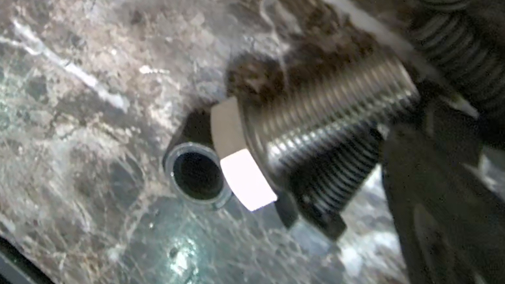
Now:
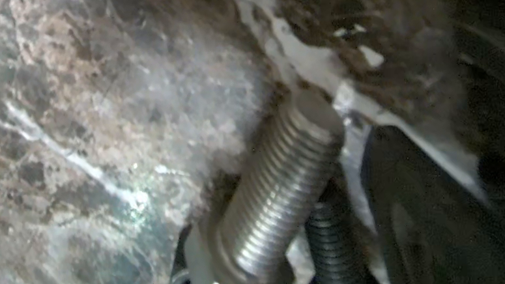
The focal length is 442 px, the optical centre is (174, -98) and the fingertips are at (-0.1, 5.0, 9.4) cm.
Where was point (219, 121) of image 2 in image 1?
[190, 15]
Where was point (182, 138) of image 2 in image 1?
[161, 36]
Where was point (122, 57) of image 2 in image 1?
out of view
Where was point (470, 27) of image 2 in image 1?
out of view
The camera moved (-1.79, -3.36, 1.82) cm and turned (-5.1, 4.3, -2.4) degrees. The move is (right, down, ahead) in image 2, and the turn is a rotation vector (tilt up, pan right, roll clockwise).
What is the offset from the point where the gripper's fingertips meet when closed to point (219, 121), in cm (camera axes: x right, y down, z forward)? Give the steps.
In image 1: (190, 15)
Lens distortion: small
Corrected for the turn = (190, 15) rotated by (5.1, -4.3, 2.4) degrees = (153, -26)
Disparity in y = -26 - 121 = -147 px
Pixels from centre = -26 - (-98) = 72 px
Depth = (focal length * move down - pixels from centre * move ahead) / disparity = (442 * (-3.36) - 72 * 1.82) / (-147) = (-1485.12 - 131.04) / (-147) = -1616.16 / (-147) = 11.0 cm
Right of the camera ~ 1.1 cm
Down from the camera ~ 5.1 cm
From the fingertips = (right, down, depth) - fingertips = (1.1, 5.1, 11.0) - (-0.1, 5.0, 9.4) = (1.2, 0.1, 1.6) cm
If I closed now, would that point be between the fingertips? maybe
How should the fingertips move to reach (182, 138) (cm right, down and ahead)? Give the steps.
In image 1: (161, 36)
Lens distortion: small
Corrected for the turn = (161, 36) rotated by (5.1, -4.3, 2.4) degrees = (124, -7)
Disparity in y = -7 - 138 = -145 px
Pixels from centre = -7 - (-98) = 91 px
Depth = (focal length * move down - pixels from centre * move ahead) / disparity = (442 * (-3.36) - 91 * 1.82) / (-145) = (-1485.12 - 165.62) / (-145) = -1650.74 / (-145) = 11.4 cm
Right of the camera ~ 0.2 cm
Down from the camera ~ 5.7 cm
From the fingertips = (right, down, depth) - fingertips = (0.2, 5.7, 11.4) - (-0.1, 5.0, 9.4) = (0.3, 0.7, 2.0) cm
If I closed now, would that point be between the fingertips? maybe
